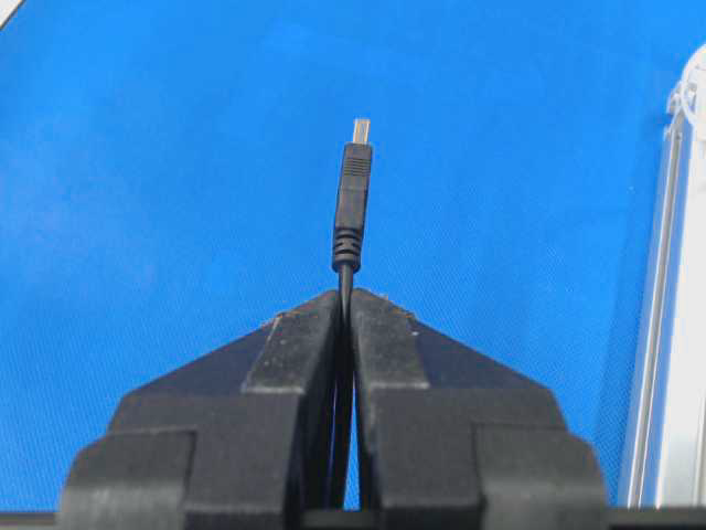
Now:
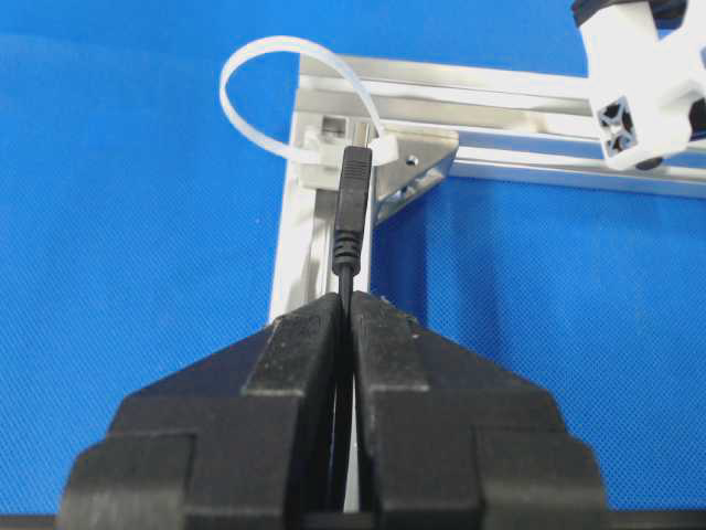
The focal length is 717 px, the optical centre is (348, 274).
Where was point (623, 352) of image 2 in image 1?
out of view
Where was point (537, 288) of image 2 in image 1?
out of view
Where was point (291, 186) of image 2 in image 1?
[696, 163]
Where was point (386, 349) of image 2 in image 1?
on the gripper
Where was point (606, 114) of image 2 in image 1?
out of view
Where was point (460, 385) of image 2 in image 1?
on the gripper
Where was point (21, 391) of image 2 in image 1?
[434, 285]
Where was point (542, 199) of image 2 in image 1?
out of view
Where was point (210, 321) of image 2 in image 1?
[590, 265]
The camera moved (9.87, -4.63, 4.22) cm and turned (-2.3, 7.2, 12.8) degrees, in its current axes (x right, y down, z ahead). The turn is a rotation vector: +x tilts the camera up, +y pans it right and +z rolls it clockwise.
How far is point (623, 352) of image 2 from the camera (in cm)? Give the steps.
Same point in image 1: out of view, so can't triangulate
Depth ≈ 24.3 cm
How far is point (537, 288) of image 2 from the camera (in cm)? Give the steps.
Same point in image 1: out of view, so can't triangulate
Depth ≈ 25.2 cm
